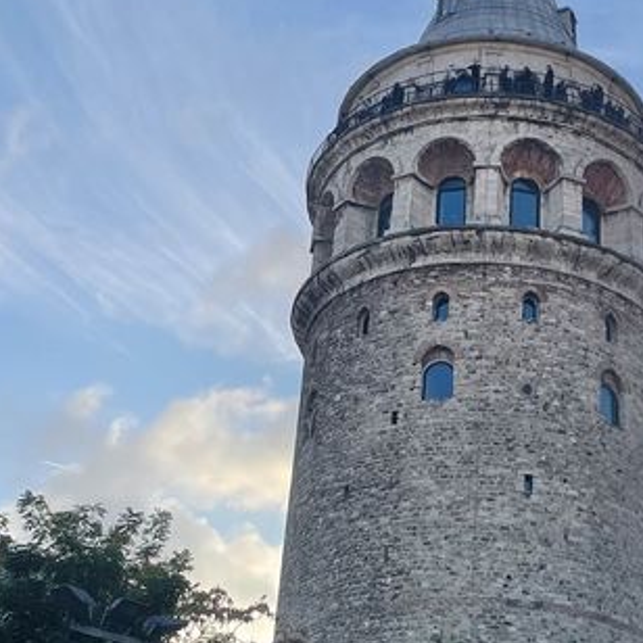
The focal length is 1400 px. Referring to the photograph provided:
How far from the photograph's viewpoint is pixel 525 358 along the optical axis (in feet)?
96.1

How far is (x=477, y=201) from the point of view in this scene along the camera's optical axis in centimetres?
3123

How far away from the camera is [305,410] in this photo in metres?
32.0

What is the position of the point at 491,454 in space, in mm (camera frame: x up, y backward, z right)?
(-2672, -28092, 3430)

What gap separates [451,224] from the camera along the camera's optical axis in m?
31.2

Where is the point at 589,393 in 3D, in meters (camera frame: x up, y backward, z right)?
(-1.53, -29.39, 5.69)

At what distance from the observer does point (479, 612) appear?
26.5 m

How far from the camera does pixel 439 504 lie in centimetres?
2766

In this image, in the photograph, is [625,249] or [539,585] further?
[625,249]

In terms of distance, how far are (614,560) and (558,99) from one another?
36.5 feet

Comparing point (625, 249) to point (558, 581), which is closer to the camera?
point (558, 581)

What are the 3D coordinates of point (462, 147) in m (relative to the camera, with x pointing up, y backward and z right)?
(4.05, -32.34, 3.27)

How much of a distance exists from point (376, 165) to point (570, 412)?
26.8 ft

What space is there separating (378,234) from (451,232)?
2875 millimetres

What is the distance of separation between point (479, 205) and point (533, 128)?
2509mm

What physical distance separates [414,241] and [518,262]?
7.67 ft

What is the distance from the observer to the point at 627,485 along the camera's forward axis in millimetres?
29007

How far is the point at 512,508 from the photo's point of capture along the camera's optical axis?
90.4ft

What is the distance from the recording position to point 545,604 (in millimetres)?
26747

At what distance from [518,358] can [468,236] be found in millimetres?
3010
